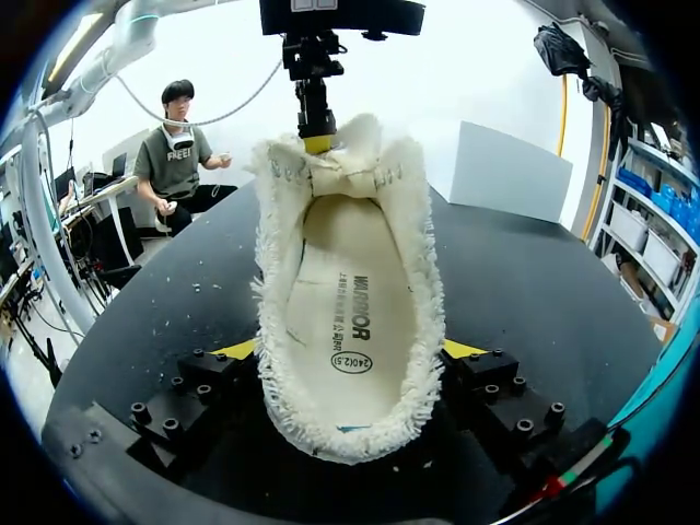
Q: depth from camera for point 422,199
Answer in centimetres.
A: 10 cm
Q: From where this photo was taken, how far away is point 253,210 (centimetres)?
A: 29 cm
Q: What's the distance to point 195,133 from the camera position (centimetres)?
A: 99 cm
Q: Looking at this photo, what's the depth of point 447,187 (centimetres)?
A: 35 cm
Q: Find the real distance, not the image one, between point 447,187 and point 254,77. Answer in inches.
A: 59 in
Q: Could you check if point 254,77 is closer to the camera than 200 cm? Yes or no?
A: yes
